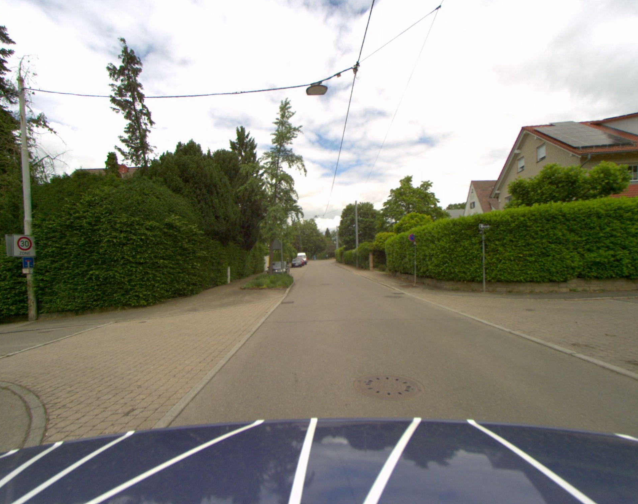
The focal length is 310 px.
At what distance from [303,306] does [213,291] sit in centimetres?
713

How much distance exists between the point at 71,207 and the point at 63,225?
0.77 metres

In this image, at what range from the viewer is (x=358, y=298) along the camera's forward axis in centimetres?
1233

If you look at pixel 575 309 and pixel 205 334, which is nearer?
pixel 205 334

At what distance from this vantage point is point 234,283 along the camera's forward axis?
68.8 feet

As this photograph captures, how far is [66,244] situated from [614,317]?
700 inches

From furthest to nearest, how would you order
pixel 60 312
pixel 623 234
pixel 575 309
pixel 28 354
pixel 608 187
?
pixel 608 187 → pixel 60 312 → pixel 623 234 → pixel 575 309 → pixel 28 354

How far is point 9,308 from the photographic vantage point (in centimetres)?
1152

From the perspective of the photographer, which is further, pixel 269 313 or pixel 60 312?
pixel 60 312

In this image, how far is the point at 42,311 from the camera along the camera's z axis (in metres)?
12.1

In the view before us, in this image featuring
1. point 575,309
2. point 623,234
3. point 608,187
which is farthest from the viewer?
point 608,187

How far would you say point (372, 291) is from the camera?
1494 centimetres

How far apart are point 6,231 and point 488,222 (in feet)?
67.3

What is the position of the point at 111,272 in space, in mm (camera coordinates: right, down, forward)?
(-8314, 821, 12063)

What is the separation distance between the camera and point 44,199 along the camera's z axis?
1215cm

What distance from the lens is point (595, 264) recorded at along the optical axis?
37.1 ft

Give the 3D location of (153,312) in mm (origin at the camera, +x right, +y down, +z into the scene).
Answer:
(-6688, 2451, 12101)

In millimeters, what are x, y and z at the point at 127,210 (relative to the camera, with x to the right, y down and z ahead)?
(-7788, -1655, 12400)

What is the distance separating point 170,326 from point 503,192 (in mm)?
32927

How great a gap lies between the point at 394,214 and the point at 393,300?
28.7 m

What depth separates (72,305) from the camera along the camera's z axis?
38.9ft

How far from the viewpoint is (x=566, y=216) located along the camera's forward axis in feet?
37.4
